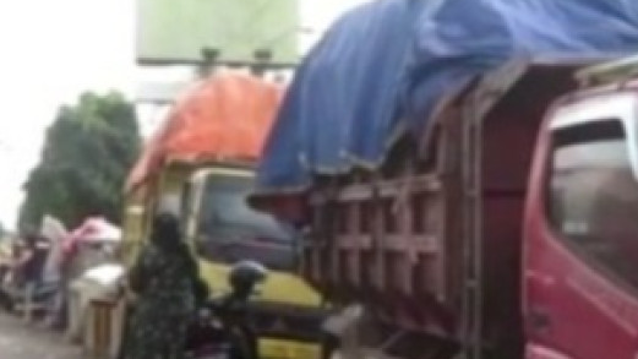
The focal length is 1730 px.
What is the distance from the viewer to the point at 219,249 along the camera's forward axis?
16112 mm

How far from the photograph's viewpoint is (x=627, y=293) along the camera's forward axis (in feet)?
20.8

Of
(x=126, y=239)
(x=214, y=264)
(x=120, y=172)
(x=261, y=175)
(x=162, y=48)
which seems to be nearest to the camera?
(x=261, y=175)

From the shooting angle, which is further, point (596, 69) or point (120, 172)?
point (120, 172)

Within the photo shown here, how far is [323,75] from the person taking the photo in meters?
11.2

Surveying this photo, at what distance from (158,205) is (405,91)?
9.77m

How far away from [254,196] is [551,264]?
6066 mm

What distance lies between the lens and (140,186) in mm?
20436

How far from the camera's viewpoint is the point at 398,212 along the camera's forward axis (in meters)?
9.41

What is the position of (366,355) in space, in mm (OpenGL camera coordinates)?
(290, -1071, -10497)

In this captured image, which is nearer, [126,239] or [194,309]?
[194,309]

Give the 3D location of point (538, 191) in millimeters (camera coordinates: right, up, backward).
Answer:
(923, -53, -7340)

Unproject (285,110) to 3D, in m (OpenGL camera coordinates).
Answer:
(-0.23, 0.48, -12.25)

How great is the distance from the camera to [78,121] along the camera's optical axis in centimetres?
6281

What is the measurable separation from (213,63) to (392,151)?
75.0 feet

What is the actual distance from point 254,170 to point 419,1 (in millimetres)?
6912

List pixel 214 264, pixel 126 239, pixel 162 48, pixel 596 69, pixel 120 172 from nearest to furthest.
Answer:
pixel 596 69 → pixel 214 264 → pixel 126 239 → pixel 162 48 → pixel 120 172

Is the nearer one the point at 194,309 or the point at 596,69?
the point at 596,69

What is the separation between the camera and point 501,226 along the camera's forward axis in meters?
7.91

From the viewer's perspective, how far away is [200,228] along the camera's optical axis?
16275mm

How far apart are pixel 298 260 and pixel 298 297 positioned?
2.39m

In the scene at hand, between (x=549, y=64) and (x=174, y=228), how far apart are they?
569 cm

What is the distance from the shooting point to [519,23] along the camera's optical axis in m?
8.37
